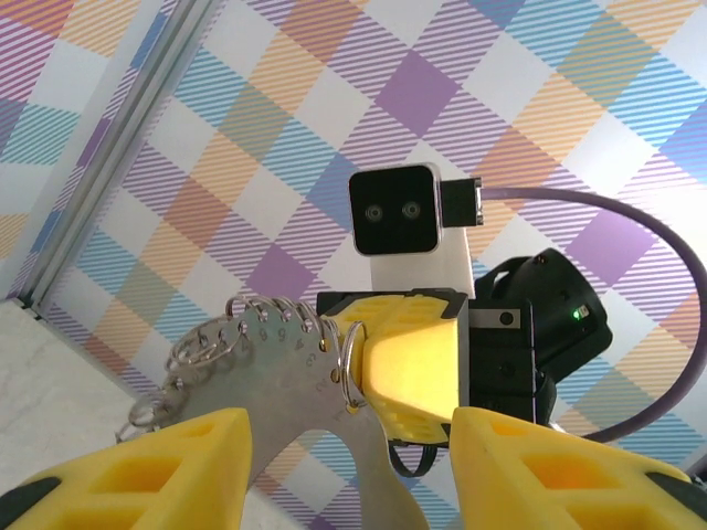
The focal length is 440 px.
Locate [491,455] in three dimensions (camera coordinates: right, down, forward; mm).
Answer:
(23, 31, 70)

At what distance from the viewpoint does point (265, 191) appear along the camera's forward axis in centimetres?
68.6

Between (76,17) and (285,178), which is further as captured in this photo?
(285,178)

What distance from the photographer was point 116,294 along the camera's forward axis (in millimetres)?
767

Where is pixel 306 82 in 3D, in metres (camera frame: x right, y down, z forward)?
(-0.060, -0.274, 0.642)

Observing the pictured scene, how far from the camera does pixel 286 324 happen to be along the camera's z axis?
123 mm

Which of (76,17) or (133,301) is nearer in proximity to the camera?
(76,17)

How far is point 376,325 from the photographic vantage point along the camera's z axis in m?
0.144

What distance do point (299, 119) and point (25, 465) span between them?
58.0 cm

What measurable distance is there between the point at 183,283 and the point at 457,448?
0.720 meters

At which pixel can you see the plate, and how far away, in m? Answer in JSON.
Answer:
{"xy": [277, 377], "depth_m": 0.122}

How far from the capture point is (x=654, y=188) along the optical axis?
0.589 m

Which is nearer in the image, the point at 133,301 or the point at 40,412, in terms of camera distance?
the point at 40,412

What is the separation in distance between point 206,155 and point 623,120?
60.9cm

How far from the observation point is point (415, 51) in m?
0.607

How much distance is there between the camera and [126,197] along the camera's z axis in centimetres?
72.7

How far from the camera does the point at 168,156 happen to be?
2.300 ft

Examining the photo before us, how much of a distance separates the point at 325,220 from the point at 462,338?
54.1cm
